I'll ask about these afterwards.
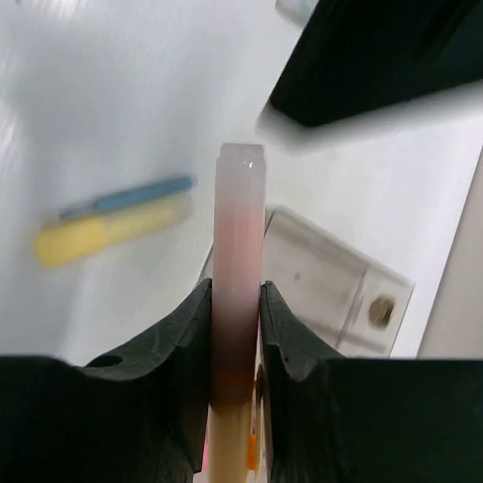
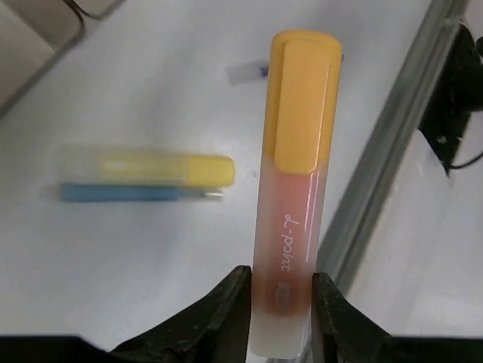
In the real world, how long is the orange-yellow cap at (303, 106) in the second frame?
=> 5 cm.
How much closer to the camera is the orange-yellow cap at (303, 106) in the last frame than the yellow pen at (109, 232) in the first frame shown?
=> 15 cm.
